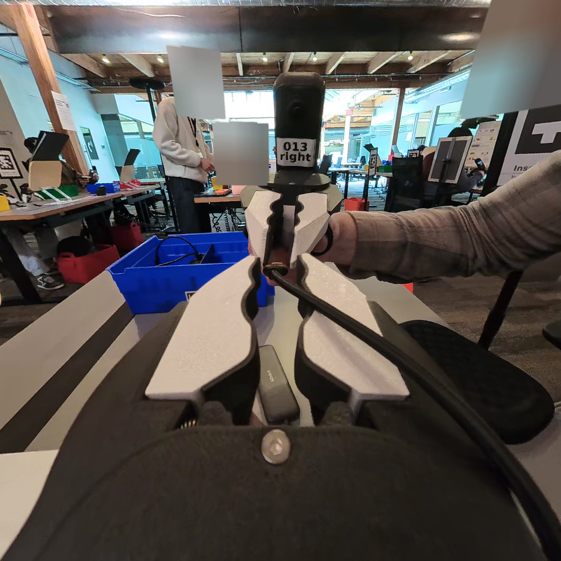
Input: How far back from the lens is point (23, 427)? Report lengths in meters. Digits only.
Output: 0.27
Input: Is point (559, 416) more in the foreground than point (157, 222)?
Output: Yes
Input: How far into the scene is point (107, 221), counting from the camera? Report lengths in meters. Digits only.
Output: 2.99
Input: Is point (360, 226) nearer the camera than point (184, 146), or is it the reverse?
Output: point (360, 226)
Input: Estimate the distance from the camera to point (49, 96). Report lengths in meters. Digits only.
Output: 3.13
Input: Distance, point (157, 222) to point (49, 96)? Report lengths in meters. Digits only.
Output: 1.96
